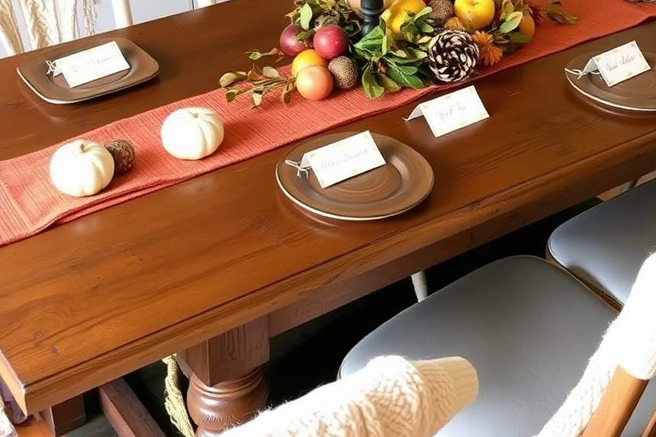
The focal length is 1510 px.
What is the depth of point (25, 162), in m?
2.27
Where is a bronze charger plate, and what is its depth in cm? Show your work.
Pixel: (362, 187)
Edge pixels: (277, 181), (432, 181)
Apparent size = 432 − 277 = 155 px
Physical size ≈ 22.9 cm
Depth = focal length × physical size ÷ apparent size = 1510 × 22.9 ÷ 155 = 223.1 cm
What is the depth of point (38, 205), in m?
2.19
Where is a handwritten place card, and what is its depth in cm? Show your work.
Pixel: (344, 159)
Edge pixels: (300, 167), (378, 149)
Apparent size = √((378 − 300)² + (167 − 149)²) = 80 px
Physical size ≈ 11.8 cm
Depth = focal length × physical size ÷ apparent size = 1510 × 11.8 ÷ 80 = 222.7 cm
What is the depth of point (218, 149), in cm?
231.8
